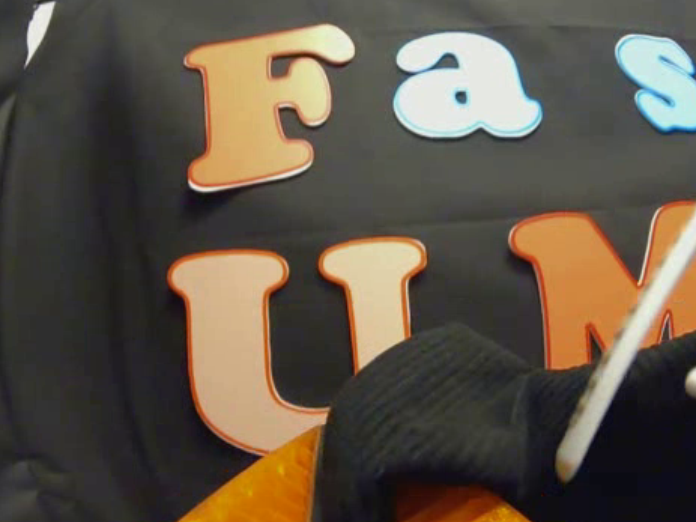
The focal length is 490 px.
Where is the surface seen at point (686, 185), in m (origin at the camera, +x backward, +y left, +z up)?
(-0.659, -0.574, 0.123)

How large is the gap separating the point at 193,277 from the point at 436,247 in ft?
1.121

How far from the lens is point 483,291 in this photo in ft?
2.081

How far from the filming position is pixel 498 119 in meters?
0.708

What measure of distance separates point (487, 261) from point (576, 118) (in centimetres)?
33.3

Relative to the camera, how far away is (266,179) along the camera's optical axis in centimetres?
68.0

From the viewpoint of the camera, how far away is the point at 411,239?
652 millimetres

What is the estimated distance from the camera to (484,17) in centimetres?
76.8

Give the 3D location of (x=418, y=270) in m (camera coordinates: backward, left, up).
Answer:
(-0.641, -0.095, -0.015)

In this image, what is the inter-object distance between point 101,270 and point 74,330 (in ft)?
0.378

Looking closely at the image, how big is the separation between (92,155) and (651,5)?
3.976 feet

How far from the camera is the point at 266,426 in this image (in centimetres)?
61.1

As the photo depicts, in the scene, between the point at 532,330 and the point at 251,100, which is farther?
the point at 251,100

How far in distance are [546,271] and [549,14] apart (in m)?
0.589

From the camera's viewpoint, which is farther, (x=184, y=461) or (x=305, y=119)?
(x=305, y=119)

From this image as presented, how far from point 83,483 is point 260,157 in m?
0.630

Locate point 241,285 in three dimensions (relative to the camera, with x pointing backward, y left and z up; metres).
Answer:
(-0.646, 0.145, -0.039)

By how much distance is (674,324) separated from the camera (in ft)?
1.998

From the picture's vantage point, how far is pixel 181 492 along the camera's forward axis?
603 millimetres

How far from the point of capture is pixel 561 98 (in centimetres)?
71.6
